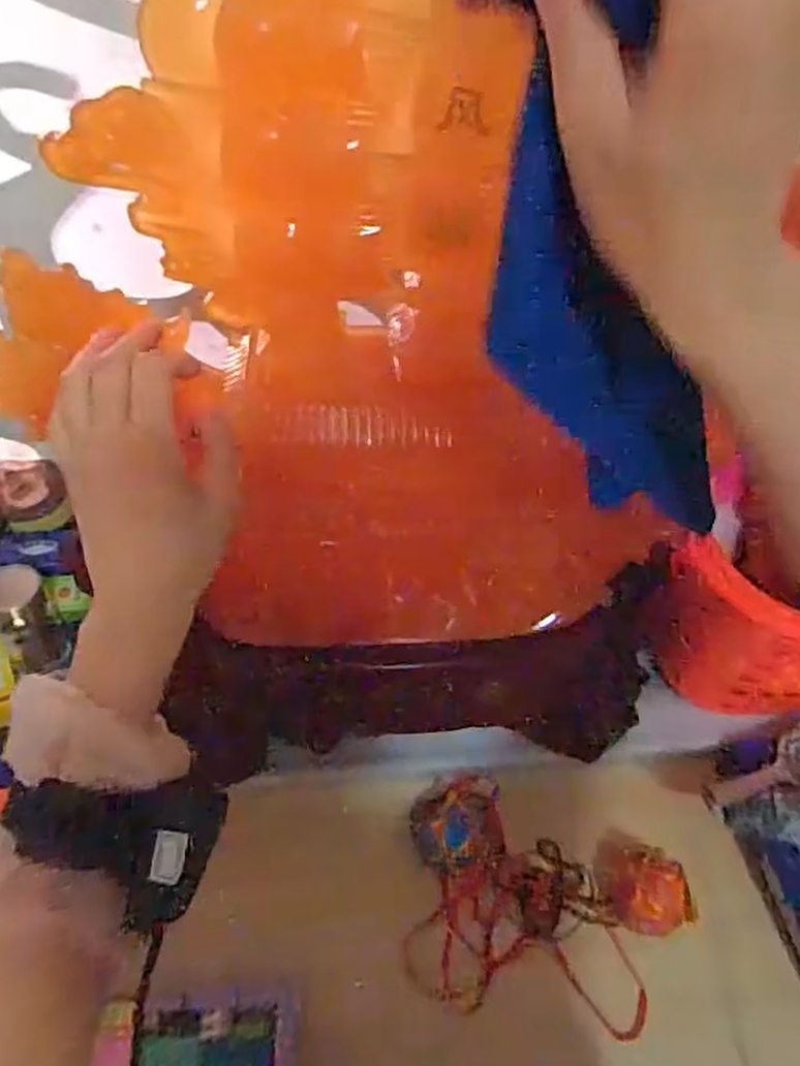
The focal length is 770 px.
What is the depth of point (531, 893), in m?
0.62
